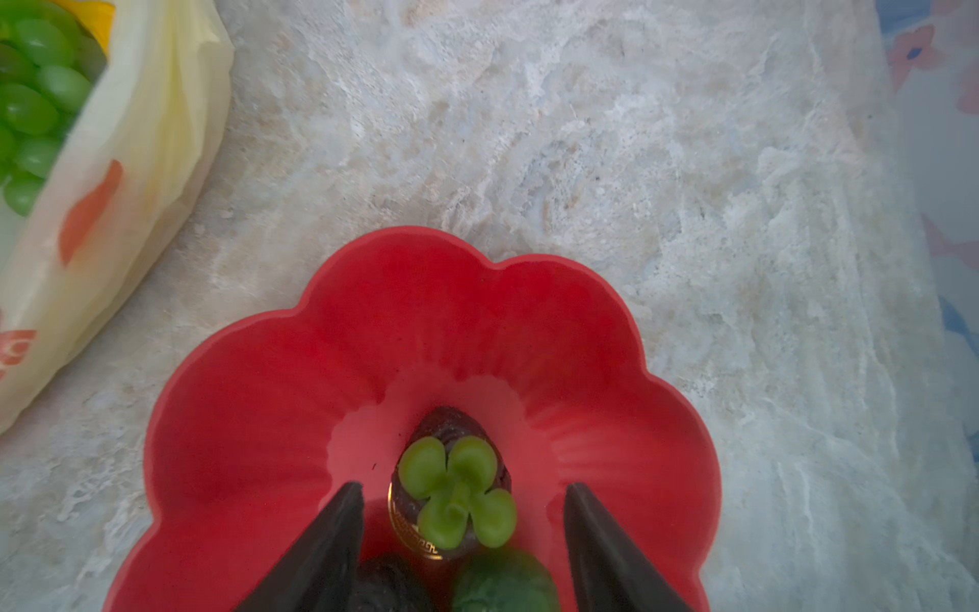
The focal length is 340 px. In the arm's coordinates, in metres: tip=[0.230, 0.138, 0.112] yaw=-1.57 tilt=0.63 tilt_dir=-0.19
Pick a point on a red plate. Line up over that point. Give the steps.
Red plate: at (290, 409)
Spot straight below the gripper: (454, 458)
Offset right in the image ≈ -0.077 m
Offset up in the image ≈ 0.014 m
Image right, in the arm's axes = (cos(yaw), sin(yaw)) = (cos(-1.57), sin(-1.57)) = (0.001, -1.000)
Image up, in the arm's axes = (-sin(yaw), cos(yaw)) = (1.000, 0.001)
Move = offset right × image right + offset up × image up = -0.077 × (0.001, -1.000) + 0.014 × (1.000, 0.001) = (0.014, 0.077) m
Goal = tip + move = (0.230, 0.138) + (0.014, 0.077) = (0.244, 0.215) m
Distance to move = √(0.014² + 0.077²) = 0.078 m
Already lined up (within 0.02 m)? 0.078 ≥ 0.02, so no
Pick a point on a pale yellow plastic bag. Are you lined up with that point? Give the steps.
Pale yellow plastic bag: at (120, 192)
Spot straight below the gripper: (454, 458)
Offset right in the image ≈ -0.132 m
Offset up in the image ≈ 0.095 m
Image right, in the arm's axes = (cos(yaw), sin(yaw)) = (cos(-1.57), sin(-1.57)) = (0.001, -1.000)
Image up, in the arm's axes = (-sin(yaw), cos(yaw)) = (1.000, 0.001)
Move = offset right × image right + offset up × image up = -0.132 × (0.001, -1.000) + 0.095 × (1.000, 0.001) = (0.095, 0.132) m
Goal = tip + move = (0.230, 0.138) + (0.095, 0.132) = (0.325, 0.270) m
Distance to move = √(0.095² + 0.132²) = 0.163 m
Lined up (within 0.02 m)? 0.163 ≥ 0.02, so no
